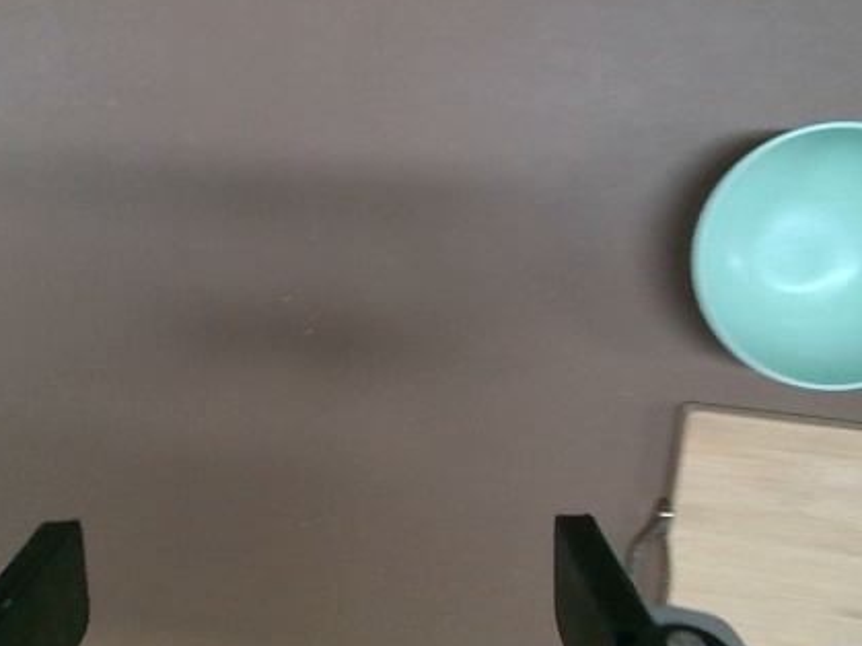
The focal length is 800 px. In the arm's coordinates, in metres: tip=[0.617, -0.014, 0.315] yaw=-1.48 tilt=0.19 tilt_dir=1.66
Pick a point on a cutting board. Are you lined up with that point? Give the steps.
Cutting board: at (830, 535)
Spot straight below the gripper: (449, 279)
Offset right in the image: about 0.214 m
Offset up in the image: about -0.141 m
Image right, in the arm's axes = (cos(yaw), sin(yaw)) = (cos(-1.48), sin(-1.48)) = (0.091, -0.996)
Image up, in the arm's axes = (-sin(yaw), cos(yaw)) = (0.996, 0.091)
Move = offset right * image right + offset up * image up = 0.214 * (0.091, -0.996) + (-0.141) * (0.996, 0.091) = (-0.121, -0.226) m
New position = tip + move = (0.617, -0.014) + (-0.121, -0.226) = (0.496, -0.240) m
Distance to move = sqrt((-0.121)^2 + (-0.226)^2) = 0.256 m
Lined up (within 0.02 m)? 0.256 >= 0.02, so no
